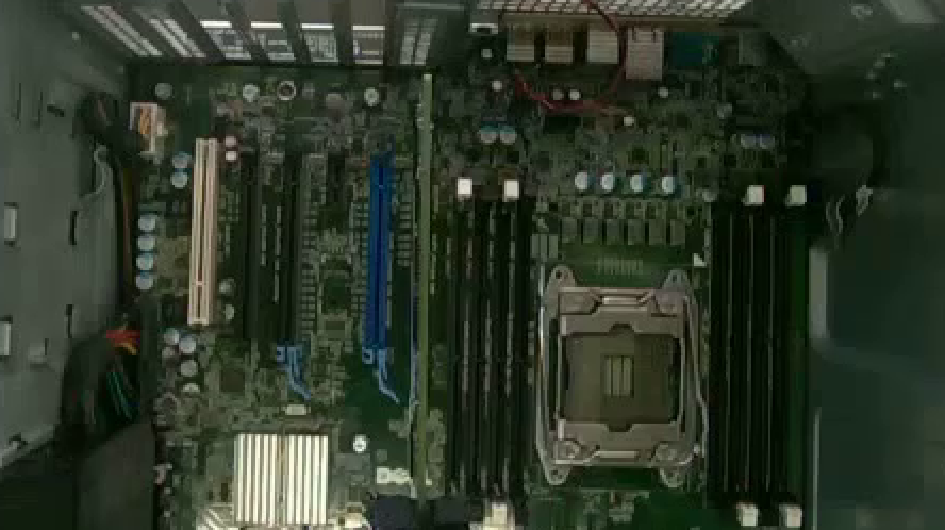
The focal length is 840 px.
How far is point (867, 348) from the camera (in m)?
0.35
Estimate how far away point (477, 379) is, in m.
0.40
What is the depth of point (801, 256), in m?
0.40
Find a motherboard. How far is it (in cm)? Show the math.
Location: (588, 373)
Edges: (144, 326), (800, 335)
Size in the image = sqrt((800 - 144)**2 + (335 - 326)**2) = 656 px
True size ~ 31.4 cm
Distance from the camera = focal length * true size / size in the image = 840 * 31.4 / 656 = 40.2 cm
